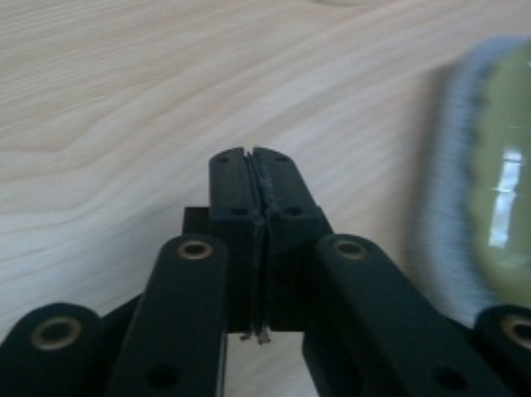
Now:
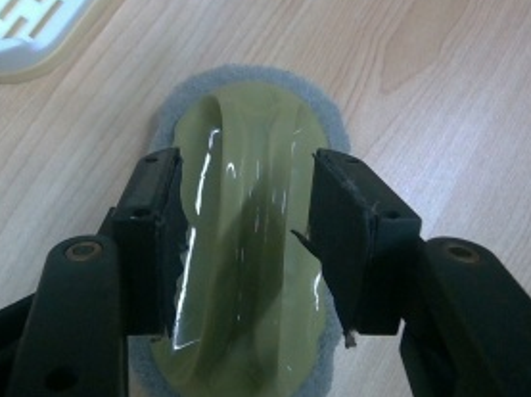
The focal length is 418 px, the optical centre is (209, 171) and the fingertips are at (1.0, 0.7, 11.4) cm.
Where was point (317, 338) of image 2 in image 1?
out of view
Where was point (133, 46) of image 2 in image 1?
[429, 19]
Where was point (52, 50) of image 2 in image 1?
out of view
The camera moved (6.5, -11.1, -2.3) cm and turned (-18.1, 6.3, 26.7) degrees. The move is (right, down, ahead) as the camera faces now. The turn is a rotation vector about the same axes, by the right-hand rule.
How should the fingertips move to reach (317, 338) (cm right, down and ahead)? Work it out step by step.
In image 1: out of view, so can't triangulate
Depth ≈ 14.1 cm
Right of the camera = (x - centre x) × depth / focal length = (317 - 209) × 14.1 / 418 = 3.6 cm
Down from the camera = (y - centre y) × depth / focal length = (338 - 171) × 14.1 / 418 = 5.6 cm
From the fingertips = (right, down, depth) - fingertips = (3.6, 5.6, 14.1) - (1.0, 0.7, 11.4) = (2.6, 4.9, 2.7) cm
Would the fingertips close on that exact spot? no
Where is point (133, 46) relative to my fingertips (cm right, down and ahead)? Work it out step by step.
In image 1: (429, 19)
Lens distortion: small
With the camera's turn undone = (429, 19) rotated by (18.1, -6.3, -26.7) degrees = (277, -236)
Disparity in y = -236 - 46 = -282 px
Pixels from centre = -236 - 171 = -407 px
Depth = (focal length × move down - pixels from centre × move ahead) / disparity = (418 × (-11.1) - (-407) × (-2.3)) / (-282) = (-4639.8 - 936.1) / (-282) = -5575.9 / (-282) = 19.8 cm
Right of the camera = (x - centre x) × depth / focal length = (133 - 209) × 19.8 / 418 = -3.6 cm
Down from the camera = (y - centre y) × depth / focal length = (46 - 171) × 19.8 / 418 = -5.9 cm
From the fingertips = (right, down, depth) - fingertips = (-3.6, -5.9, 19.8) - (1.0, 0.7, 11.4) = (-4.6, -6.6, 8.4) cm
Would the fingertips close on that exact spot? no
